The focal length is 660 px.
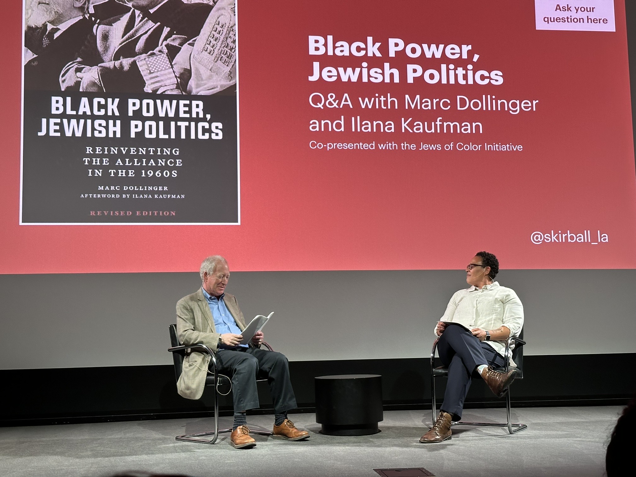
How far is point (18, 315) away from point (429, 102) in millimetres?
3009

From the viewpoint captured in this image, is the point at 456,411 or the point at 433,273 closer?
the point at 456,411

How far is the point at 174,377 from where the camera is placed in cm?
436

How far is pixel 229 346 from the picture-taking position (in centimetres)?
360

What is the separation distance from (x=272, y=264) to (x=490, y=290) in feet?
4.49

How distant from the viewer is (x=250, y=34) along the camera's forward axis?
4.36 metres

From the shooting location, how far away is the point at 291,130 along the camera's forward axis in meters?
4.35

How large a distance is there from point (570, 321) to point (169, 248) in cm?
281

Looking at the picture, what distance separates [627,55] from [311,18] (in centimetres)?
221

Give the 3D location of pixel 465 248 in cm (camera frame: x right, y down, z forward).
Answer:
(98, 7, 440)

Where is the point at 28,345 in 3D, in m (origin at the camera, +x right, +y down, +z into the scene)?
(-1.84, 0.68, 4.22)

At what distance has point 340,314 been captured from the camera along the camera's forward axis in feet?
14.8

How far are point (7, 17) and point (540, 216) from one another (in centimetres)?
366

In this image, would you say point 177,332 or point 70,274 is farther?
point 70,274

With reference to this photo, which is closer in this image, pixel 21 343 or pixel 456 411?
pixel 456 411

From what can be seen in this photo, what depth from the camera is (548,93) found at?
4543 millimetres

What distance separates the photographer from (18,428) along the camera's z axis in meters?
4.10

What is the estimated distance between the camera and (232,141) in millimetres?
4301

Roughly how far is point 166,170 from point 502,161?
2228 millimetres

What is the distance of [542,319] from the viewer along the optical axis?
15.3ft

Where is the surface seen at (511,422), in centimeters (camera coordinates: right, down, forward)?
(112, 107, 386)
